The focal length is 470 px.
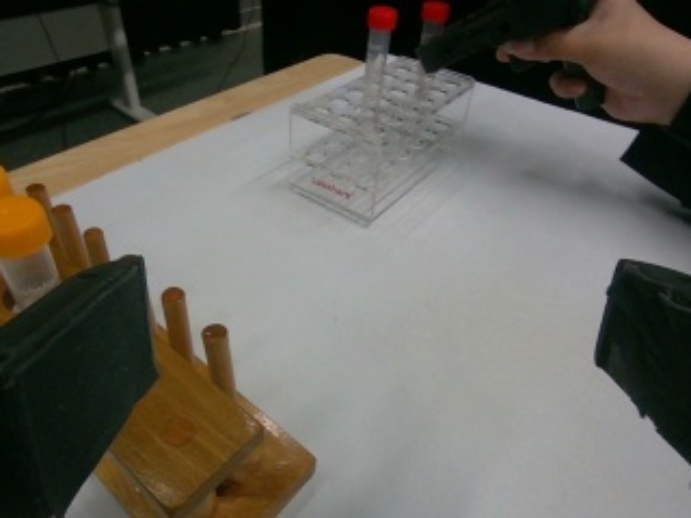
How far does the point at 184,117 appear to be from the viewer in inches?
20.33

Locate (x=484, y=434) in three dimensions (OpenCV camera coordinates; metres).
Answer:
(0.071, 0.090, 0.240)

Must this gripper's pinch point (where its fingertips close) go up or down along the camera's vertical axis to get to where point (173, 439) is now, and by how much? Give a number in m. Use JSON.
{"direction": "down", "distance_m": 0.046}

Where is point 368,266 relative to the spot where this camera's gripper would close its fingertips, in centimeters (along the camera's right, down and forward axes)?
(1.0, -0.2, 21.4)

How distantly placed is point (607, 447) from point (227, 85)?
2.10m

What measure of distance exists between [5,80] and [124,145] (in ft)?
6.02

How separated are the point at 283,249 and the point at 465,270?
129mm

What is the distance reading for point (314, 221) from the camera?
362mm

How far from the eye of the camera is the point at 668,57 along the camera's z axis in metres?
0.33

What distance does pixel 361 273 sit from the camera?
1.062 ft

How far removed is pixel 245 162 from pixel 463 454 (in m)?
0.30

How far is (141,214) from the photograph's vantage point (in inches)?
13.82

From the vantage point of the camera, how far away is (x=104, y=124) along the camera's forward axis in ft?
5.57

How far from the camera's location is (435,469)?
0.22 meters

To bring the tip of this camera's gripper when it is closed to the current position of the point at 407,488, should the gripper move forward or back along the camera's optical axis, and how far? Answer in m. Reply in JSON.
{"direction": "forward", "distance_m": 0.103}

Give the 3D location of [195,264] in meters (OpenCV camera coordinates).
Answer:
(-0.102, 0.004, 0.316)

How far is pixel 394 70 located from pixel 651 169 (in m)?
0.23

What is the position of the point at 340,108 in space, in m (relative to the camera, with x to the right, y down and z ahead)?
(-0.004, -0.113, 0.353)

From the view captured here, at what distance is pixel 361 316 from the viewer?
293mm

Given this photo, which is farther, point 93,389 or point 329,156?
point 329,156

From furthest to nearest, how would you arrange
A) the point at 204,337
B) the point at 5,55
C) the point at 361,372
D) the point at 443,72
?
the point at 5,55, the point at 443,72, the point at 361,372, the point at 204,337

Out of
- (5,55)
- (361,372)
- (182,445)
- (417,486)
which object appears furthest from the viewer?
(5,55)

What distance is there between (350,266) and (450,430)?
0.13m

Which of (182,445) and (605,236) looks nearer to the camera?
(182,445)

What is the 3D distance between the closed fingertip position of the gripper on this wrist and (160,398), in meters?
0.08

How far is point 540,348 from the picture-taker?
285mm

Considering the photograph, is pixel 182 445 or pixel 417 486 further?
pixel 417 486
